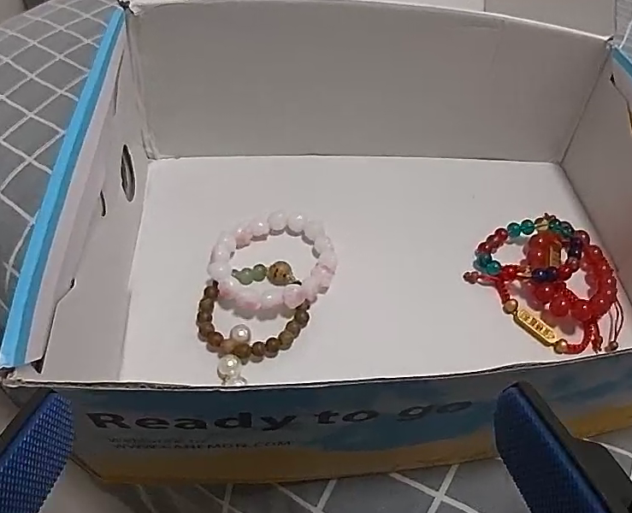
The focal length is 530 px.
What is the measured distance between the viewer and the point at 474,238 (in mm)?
337

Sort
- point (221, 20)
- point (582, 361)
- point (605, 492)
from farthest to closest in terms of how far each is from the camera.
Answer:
1. point (221, 20)
2. point (582, 361)
3. point (605, 492)

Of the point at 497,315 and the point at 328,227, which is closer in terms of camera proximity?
the point at 497,315

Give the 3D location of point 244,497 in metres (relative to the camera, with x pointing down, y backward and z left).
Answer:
(0.122, -0.245, 0.035)

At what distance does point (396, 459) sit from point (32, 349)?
15.1 centimetres

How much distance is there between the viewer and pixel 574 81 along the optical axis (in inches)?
13.35

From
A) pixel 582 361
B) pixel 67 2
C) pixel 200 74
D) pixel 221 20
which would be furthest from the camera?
pixel 67 2

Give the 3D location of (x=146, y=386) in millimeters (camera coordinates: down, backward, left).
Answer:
(35, -132, 45)

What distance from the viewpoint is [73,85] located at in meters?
0.41

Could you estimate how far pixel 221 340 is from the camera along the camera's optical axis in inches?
10.45

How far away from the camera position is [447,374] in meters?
0.14

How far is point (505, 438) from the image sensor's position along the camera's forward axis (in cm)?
10.8

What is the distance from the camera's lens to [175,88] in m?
0.31

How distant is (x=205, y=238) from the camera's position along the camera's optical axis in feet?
1.03

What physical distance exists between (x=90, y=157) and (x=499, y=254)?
0.824ft

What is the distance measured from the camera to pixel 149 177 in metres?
0.34

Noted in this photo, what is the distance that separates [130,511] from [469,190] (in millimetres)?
675

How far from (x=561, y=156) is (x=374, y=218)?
18.3 centimetres

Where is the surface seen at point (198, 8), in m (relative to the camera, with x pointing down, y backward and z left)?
(-0.143, -0.276, 0.066)

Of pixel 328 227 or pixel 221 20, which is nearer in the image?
pixel 221 20

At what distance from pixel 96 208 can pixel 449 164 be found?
26.1cm

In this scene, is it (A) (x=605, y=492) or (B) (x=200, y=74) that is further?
(B) (x=200, y=74)

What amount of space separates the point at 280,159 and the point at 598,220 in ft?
0.79
